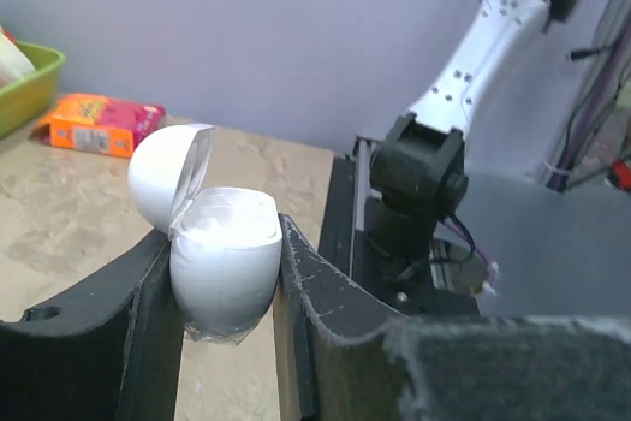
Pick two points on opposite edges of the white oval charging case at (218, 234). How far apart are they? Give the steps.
Actual span ≈ 5.1 cm
Opposite edges: (172, 126), (256, 322)
Span in the image = √((256 − 172)² + (322 − 126)²) = 213 px
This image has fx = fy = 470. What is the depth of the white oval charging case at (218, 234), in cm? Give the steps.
Depth = focal length × actual span / span in the image = 470 × 5.1 / 213 = 11.3 cm
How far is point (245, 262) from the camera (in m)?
0.11
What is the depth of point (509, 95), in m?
0.69
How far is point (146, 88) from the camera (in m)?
0.82
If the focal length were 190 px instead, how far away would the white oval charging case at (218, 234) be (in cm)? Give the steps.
Depth = focal length × actual span / span in the image = 190 × 5.1 / 213 = 4.5 cm
